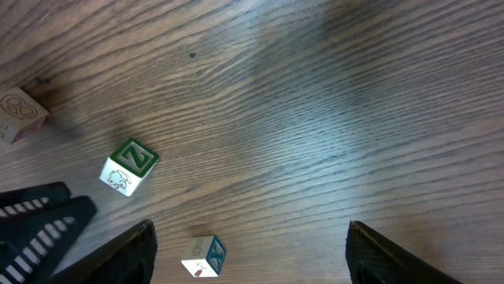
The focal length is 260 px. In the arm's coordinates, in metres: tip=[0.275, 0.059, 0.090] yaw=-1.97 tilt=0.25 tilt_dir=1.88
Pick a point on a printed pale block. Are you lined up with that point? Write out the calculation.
Printed pale block: at (24, 114)
Going straight down, the gripper lands at: (278, 111)
Gap right in the picture ≈ -0.205 m
Gap up in the picture ≈ -0.015 m
Picture right, in the arm's axes = (cos(yaw), sin(yaw)) = (cos(-1.97), sin(-1.97)) = (-0.389, -0.921)
Picture up, in the arm's axes = (-sin(yaw), cos(yaw)) = (0.921, -0.389)
Move = gap right × picture right + gap up × picture up = -0.205 × (-0.389, -0.921) + (-0.015) × (0.921, -0.389) = (0.066, 0.195) m
New position = tip + move = (0.275, 0.059) + (0.066, 0.195) = (0.341, 0.254) m
Length of the move = √(0.066² + 0.195²) = 0.206 m
Lined up (within 0.02 m)? 0.206 ≥ 0.02, so no
